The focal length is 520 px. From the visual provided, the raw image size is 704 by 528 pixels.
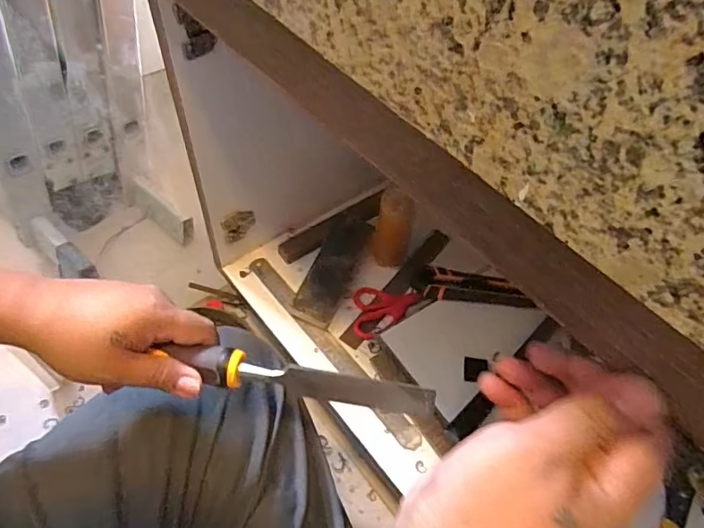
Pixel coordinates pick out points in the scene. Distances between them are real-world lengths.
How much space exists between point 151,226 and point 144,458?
68.1 centimetres

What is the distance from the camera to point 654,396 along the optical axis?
0.219 m

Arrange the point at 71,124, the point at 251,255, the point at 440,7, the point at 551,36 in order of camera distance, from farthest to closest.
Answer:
1. the point at 71,124
2. the point at 251,255
3. the point at 440,7
4. the point at 551,36

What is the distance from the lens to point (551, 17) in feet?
0.458

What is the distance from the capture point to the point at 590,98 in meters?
0.142

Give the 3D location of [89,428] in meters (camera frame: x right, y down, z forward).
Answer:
(-0.223, 0.139, 0.434)

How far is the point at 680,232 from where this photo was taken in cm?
14.1

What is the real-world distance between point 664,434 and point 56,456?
431mm

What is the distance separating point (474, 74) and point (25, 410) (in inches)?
33.24

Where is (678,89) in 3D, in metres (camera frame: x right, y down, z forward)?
(0.077, -0.041, 0.124)

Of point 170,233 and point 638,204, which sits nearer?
point 638,204

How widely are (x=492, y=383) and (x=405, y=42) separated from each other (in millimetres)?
191

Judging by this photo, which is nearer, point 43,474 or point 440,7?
point 440,7

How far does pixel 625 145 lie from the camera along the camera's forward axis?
142mm

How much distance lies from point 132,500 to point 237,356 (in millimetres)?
159

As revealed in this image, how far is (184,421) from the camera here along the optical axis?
445mm

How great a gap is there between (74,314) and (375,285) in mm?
459

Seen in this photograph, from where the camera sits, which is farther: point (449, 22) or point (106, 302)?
point (106, 302)

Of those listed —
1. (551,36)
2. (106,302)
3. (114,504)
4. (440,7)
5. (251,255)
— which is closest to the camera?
(551,36)

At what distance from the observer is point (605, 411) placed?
0.227m

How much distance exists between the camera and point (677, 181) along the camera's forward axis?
5.32 inches

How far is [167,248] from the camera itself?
39.33 inches

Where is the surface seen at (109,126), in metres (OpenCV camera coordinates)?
(-0.439, -0.249, 0.927)
